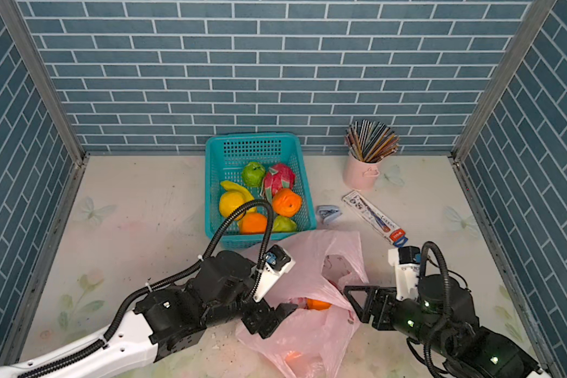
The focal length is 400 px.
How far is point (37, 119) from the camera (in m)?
1.055
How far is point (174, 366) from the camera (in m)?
0.841
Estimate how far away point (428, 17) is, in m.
0.946
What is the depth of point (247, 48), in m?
0.992
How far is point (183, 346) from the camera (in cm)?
55.7
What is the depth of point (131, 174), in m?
1.204
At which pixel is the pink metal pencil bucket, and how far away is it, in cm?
(359, 175), 110.1 cm
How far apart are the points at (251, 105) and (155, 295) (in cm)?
69.9
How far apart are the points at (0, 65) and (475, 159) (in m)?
1.289
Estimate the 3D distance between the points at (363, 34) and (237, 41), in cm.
30.6
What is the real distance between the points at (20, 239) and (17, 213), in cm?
7.1
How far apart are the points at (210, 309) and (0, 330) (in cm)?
62.6
